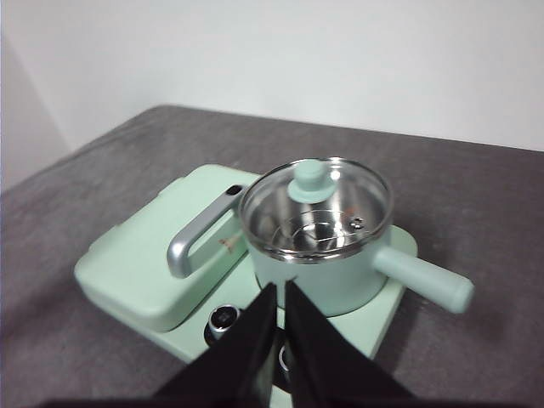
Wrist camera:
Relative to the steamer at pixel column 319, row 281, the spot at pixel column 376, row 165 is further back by 0.337 meters.
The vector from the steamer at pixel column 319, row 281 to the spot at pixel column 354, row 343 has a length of 0.070 meters.
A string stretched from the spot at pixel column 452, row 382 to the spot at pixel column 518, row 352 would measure 0.078 meters.
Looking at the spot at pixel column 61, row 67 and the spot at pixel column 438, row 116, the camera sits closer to the spot at pixel column 438, row 116.
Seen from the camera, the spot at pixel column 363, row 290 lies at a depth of 0.379 meters.
